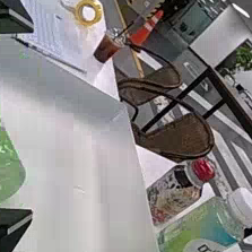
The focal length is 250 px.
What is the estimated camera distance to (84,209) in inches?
13.25

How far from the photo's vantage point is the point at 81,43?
40.15 inches

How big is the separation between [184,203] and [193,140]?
96.1 centimetres

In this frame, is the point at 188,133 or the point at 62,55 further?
the point at 188,133

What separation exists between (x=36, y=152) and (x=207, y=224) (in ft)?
0.787

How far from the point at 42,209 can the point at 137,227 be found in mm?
114

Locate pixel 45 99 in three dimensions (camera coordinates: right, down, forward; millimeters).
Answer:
(-127, -44, 405)

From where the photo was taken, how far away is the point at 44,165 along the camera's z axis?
1.131 ft

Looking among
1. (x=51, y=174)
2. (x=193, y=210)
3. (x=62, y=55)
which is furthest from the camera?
(x=62, y=55)

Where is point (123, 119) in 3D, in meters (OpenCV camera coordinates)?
(-0.003, -0.012, 0.421)

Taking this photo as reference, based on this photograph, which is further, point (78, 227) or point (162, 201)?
point (162, 201)

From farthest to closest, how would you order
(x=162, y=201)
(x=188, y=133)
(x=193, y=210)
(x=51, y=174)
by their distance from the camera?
(x=188, y=133) > (x=162, y=201) > (x=51, y=174) > (x=193, y=210)

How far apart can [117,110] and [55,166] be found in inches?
5.56

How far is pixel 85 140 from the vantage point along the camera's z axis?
1.404 ft

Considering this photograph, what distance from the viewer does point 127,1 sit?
7638mm

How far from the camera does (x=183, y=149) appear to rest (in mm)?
1305

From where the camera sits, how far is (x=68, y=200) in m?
0.332

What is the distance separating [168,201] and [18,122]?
0.257 metres

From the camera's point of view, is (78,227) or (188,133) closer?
(78,227)

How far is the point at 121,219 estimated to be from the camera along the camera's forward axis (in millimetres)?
314

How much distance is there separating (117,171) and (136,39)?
14.151 feet

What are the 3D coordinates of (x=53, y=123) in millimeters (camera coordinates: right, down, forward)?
(-114, -4, 404)

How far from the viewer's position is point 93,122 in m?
0.441
